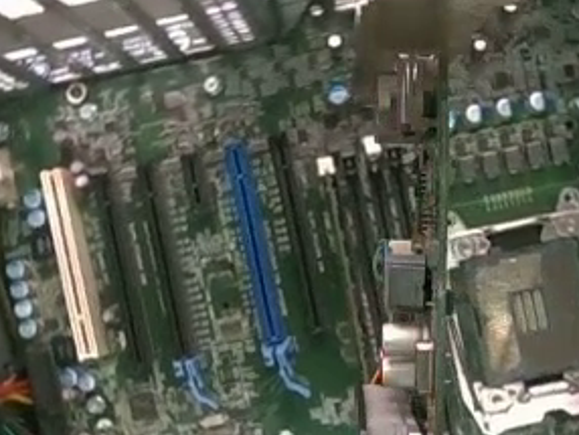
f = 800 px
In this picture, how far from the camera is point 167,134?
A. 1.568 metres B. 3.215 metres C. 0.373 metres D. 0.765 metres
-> C. 0.373 metres
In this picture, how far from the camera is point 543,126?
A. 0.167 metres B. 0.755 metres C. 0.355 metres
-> C. 0.355 metres
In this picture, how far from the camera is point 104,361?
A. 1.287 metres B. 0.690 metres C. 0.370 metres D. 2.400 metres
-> C. 0.370 metres
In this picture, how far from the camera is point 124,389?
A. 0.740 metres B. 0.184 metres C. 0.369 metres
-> C. 0.369 metres
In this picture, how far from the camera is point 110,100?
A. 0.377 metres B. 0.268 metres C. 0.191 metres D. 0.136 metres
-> A. 0.377 metres
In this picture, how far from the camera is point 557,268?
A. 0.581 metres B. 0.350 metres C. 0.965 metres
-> B. 0.350 metres
